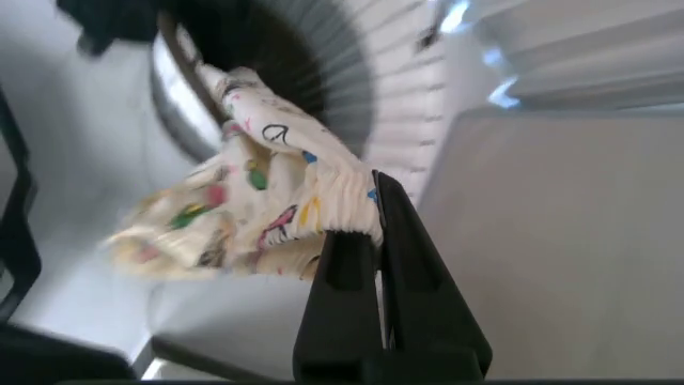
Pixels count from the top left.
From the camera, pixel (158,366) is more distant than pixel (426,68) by 0.160 meters.
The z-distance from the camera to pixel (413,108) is 0.536 meters.
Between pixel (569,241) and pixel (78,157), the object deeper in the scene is pixel (569,241).
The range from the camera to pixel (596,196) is 0.819 meters.
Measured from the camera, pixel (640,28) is 0.970 meters away.
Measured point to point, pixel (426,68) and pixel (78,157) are 0.643 meters apart.
